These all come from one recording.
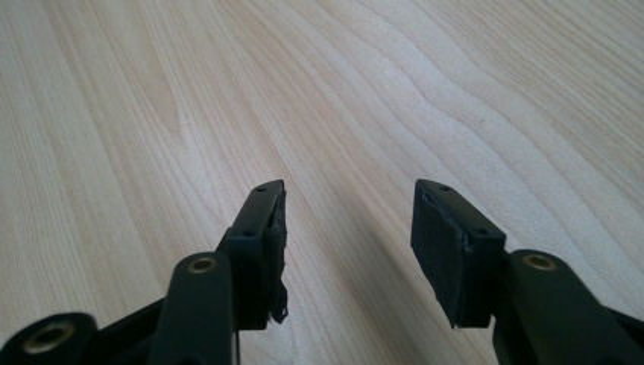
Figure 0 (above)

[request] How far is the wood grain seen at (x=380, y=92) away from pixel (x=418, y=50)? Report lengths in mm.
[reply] 27 mm
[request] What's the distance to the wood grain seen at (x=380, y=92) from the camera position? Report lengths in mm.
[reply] 152 mm
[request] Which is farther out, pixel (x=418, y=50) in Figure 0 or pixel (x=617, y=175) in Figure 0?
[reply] Pixel (x=418, y=50) in Figure 0
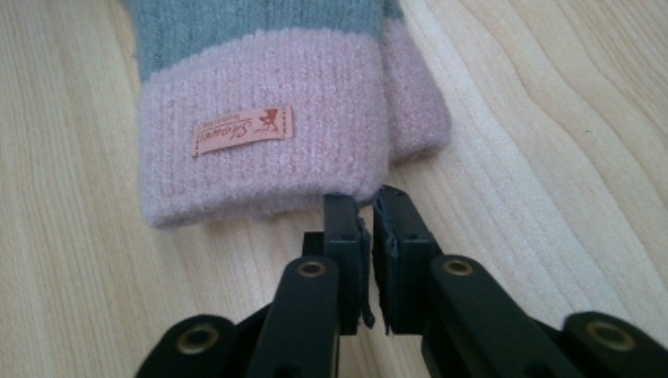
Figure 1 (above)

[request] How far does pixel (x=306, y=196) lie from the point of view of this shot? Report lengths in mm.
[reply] 95 mm
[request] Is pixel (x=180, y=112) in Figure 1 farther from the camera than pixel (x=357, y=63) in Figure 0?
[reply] No
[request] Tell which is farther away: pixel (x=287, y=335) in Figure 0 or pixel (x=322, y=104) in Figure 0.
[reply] Pixel (x=322, y=104) in Figure 0
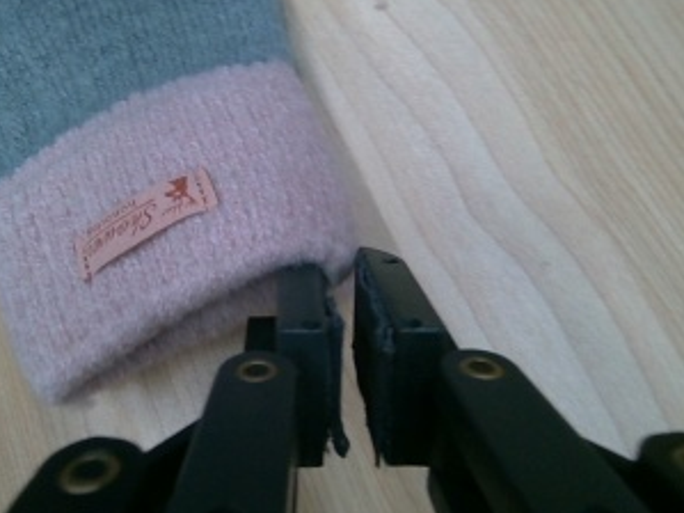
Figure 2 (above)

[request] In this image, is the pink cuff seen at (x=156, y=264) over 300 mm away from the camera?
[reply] No
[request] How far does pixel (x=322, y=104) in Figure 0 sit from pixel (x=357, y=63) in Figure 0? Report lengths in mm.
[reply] 27 mm
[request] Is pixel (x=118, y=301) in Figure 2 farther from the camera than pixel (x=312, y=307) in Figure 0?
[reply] No
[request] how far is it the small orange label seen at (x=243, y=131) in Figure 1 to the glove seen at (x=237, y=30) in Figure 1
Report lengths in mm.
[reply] 40 mm
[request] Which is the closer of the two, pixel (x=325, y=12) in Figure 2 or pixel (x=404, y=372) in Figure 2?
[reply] Pixel (x=404, y=372) in Figure 2
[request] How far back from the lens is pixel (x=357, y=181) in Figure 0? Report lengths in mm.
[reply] 143 mm
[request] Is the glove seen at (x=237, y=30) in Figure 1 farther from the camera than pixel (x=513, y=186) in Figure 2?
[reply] No
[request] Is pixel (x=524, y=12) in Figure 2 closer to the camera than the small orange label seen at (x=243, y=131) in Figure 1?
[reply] No
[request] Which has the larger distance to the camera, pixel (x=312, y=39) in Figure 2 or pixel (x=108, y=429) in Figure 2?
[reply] Pixel (x=312, y=39) in Figure 2
